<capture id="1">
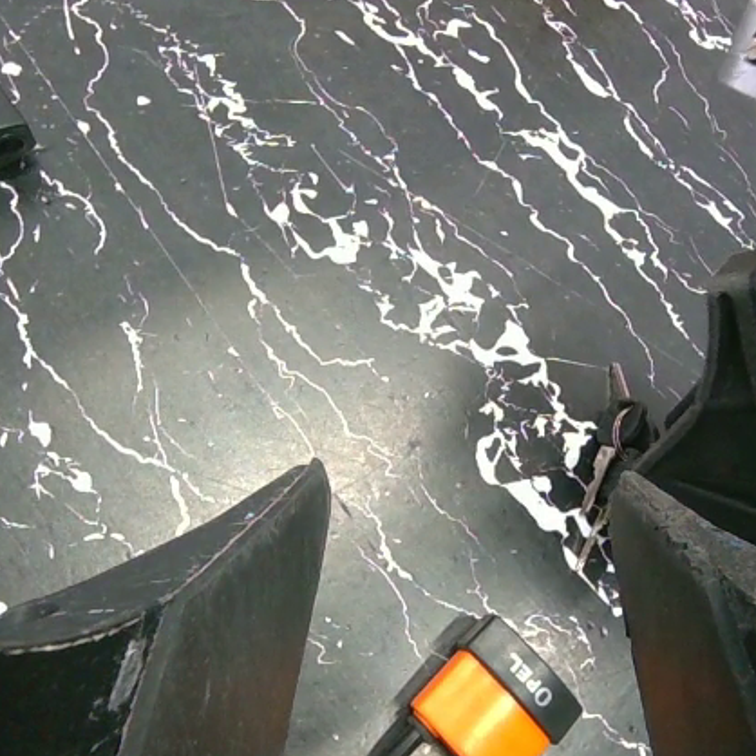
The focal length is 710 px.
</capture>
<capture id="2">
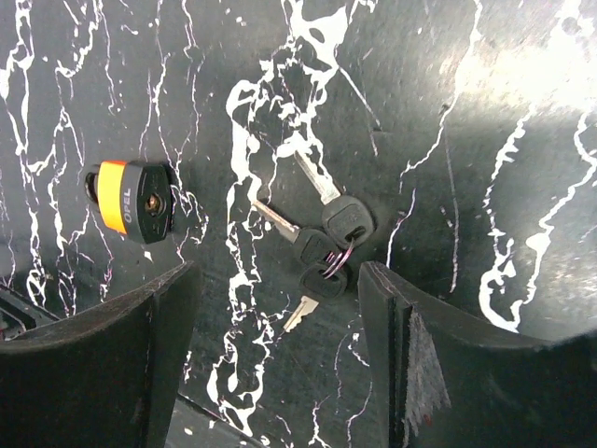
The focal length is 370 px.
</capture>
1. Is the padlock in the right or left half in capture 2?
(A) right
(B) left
B
